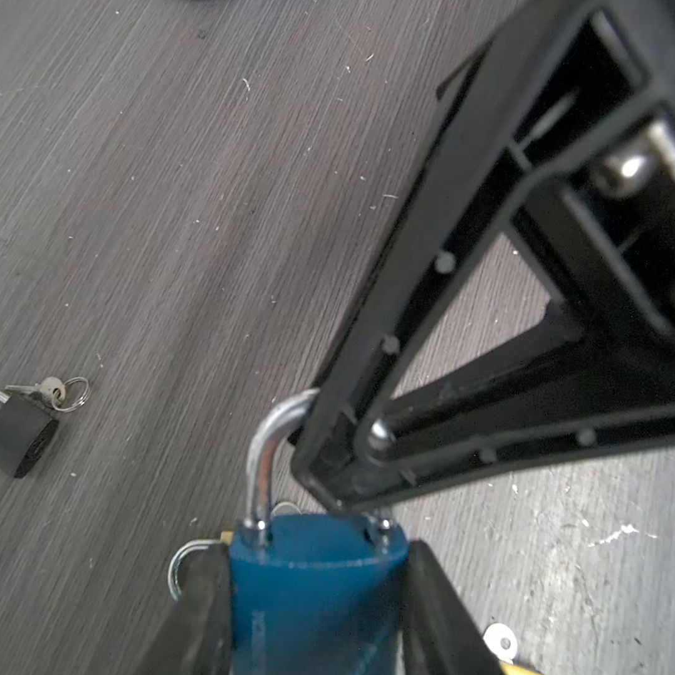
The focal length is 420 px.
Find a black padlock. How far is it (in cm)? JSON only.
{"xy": [20, 432], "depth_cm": 22.2}
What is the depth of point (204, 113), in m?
0.296
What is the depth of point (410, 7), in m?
0.312
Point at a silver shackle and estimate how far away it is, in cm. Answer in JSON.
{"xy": [287, 414], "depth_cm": 8.3}
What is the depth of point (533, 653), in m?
0.186
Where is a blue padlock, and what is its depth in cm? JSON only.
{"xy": [317, 568], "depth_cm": 8.3}
